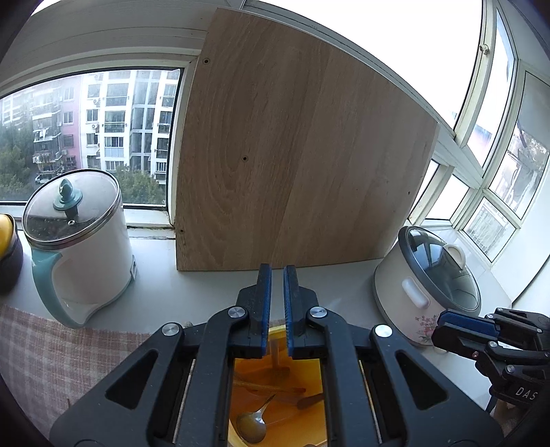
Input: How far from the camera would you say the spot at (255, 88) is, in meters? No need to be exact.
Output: 0.24 m
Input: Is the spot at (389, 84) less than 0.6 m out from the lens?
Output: yes
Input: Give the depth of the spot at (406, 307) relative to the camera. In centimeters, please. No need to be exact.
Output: 31 cm
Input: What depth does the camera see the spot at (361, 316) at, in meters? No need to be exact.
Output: 0.37 m
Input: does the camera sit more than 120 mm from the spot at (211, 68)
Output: yes
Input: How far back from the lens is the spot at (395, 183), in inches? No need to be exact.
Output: 17 in
